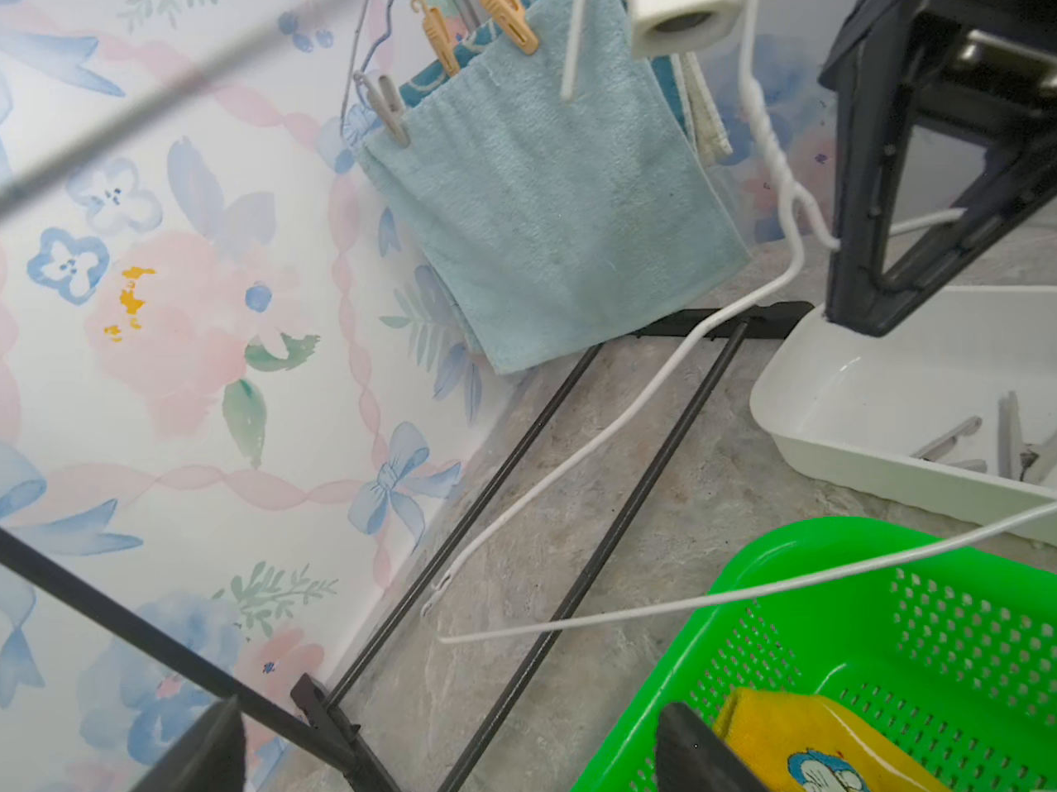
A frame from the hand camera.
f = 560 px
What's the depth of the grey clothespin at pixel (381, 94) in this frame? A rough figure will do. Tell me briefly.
The depth is 21 inches.
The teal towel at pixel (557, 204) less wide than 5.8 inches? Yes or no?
No
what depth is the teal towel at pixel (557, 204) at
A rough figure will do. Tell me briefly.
Somewhere near 21 inches.
